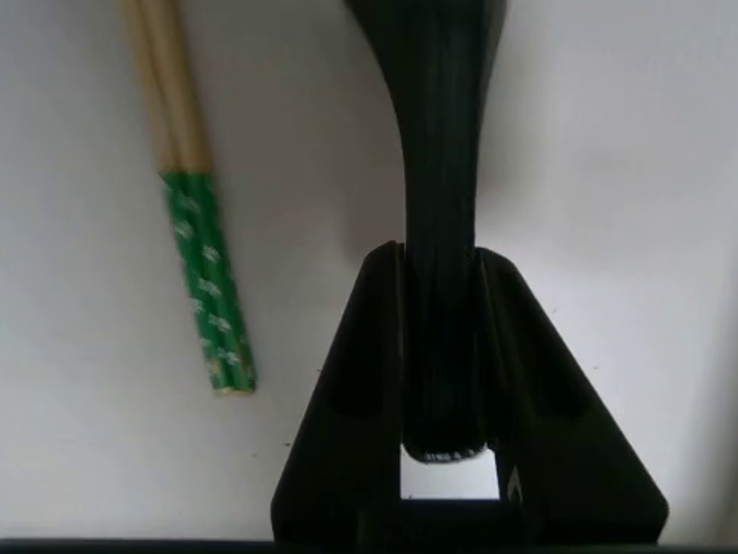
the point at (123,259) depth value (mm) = 171
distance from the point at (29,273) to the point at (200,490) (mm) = 103
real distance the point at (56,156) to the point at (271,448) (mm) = 125
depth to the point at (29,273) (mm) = 171
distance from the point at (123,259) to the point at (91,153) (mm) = 35
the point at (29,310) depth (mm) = 174
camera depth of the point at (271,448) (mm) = 196
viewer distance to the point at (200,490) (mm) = 205
